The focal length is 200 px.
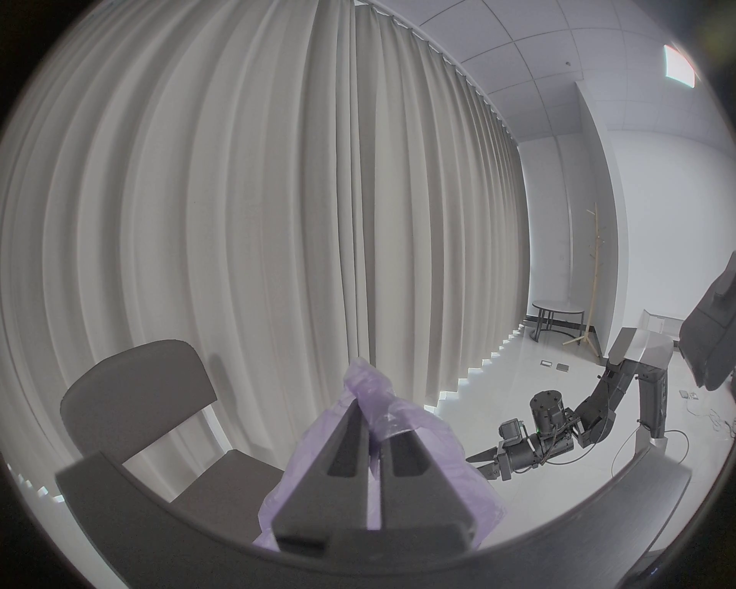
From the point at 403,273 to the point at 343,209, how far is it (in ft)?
1.345

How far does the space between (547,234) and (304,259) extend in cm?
329.8

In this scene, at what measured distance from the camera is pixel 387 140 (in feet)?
2.430

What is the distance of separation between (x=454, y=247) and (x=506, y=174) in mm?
1589

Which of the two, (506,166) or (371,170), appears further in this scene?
(506,166)

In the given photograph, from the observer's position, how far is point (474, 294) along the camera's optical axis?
4.331ft

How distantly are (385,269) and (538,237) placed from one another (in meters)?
2.974

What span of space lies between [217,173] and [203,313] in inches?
15.84

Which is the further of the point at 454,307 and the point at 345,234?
the point at 454,307

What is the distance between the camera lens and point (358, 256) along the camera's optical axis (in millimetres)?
680

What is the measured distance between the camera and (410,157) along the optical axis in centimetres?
82.9

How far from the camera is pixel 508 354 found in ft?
5.715

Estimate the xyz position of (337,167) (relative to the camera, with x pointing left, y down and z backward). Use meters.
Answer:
(0.107, -0.440, -0.606)

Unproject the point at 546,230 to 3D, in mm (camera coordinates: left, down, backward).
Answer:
(-2597, -957, -2204)

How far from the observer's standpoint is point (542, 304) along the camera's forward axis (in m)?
1.937

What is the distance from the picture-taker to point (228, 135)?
388 millimetres

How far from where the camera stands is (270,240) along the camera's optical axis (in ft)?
1.835

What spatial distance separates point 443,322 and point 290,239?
0.906 metres

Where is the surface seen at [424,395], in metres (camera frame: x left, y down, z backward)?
(-0.319, 0.569, -1.044)

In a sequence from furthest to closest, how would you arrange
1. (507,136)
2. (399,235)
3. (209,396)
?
(507,136)
(399,235)
(209,396)

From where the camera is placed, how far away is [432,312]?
3.494ft

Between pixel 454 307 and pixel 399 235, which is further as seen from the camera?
pixel 454 307

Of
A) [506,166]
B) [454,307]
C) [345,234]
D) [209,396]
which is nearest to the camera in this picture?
[209,396]
